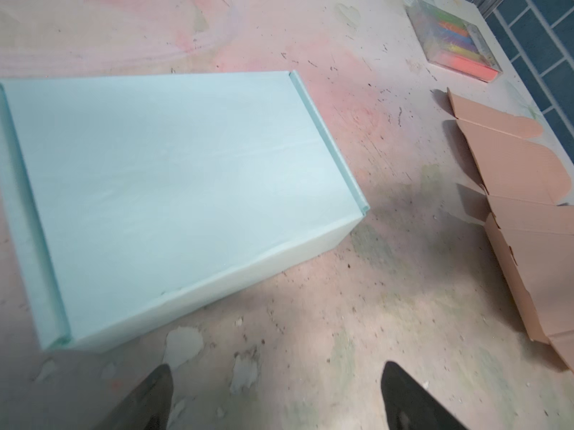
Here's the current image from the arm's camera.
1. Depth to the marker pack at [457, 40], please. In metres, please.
0.385
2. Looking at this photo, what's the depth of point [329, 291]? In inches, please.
6.4
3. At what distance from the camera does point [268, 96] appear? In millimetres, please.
154
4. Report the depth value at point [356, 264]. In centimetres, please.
18.0
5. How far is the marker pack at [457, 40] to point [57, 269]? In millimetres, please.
513
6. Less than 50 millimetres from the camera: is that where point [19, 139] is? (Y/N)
N
